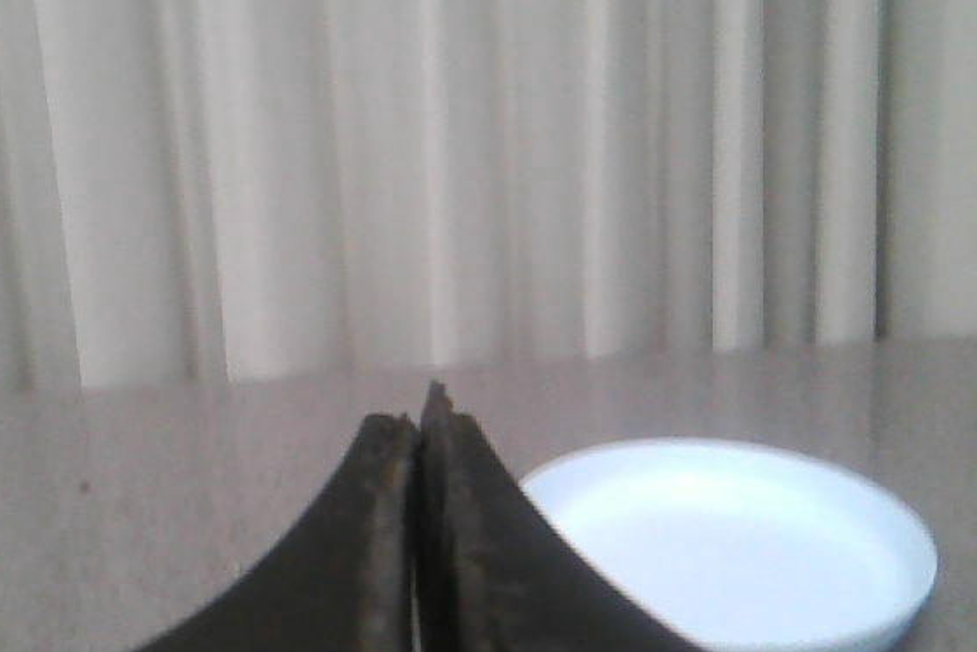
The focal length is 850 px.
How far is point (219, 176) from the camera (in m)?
0.70
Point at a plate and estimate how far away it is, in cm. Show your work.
Position in the image: (777, 558)
Edges: (580, 450), (905, 628)
Size in pixels = √((905 - 580)² + (628 - 450)²) = 371 px
Real size ≈ 17.9 cm
Distance = focal length × real size / size in pixels = 850 × 17.9 / 371 = 41.0 cm
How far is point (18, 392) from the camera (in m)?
0.74
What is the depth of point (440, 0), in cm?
67.7
